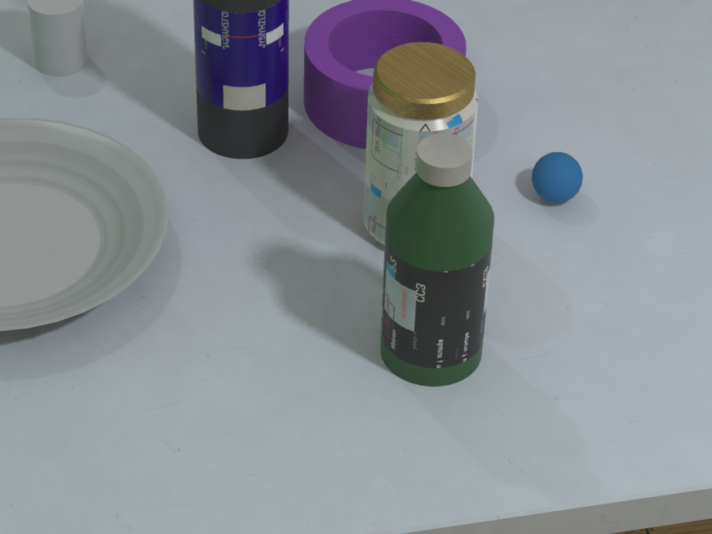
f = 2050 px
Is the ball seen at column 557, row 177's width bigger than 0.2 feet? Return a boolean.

false

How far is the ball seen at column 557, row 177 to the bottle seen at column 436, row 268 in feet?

0.6 feet

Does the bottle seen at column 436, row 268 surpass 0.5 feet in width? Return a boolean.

false

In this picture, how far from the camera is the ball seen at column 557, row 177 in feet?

4.2 feet

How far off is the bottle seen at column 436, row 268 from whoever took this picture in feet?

3.7 feet

